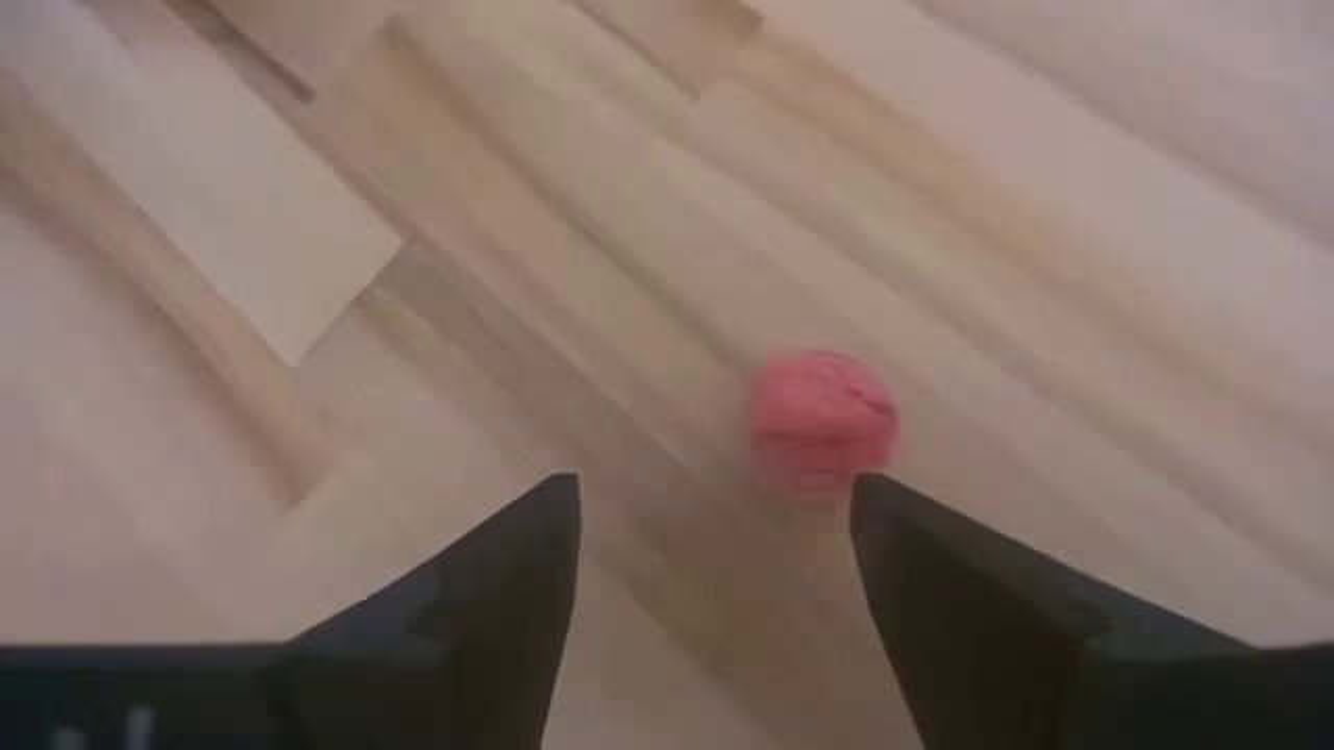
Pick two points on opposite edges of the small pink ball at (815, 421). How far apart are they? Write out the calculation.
Actual span ≈ 2.9 cm
Endpoints: (749, 421), (899, 421)
Span in the image = 899 - 749 = 150 px
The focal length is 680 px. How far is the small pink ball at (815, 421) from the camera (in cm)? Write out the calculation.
Distance from the camera = focal length * actual span / span in the image = 680 * 2.9 / 150 = 13.1 cm
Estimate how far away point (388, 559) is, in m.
0.15
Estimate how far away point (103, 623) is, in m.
0.16
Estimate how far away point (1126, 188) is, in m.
0.14
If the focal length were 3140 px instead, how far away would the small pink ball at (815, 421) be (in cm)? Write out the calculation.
Distance from the camera = focal length * actual span / span in the image = 3140 * 2.9 / 150 = 60.7 cm
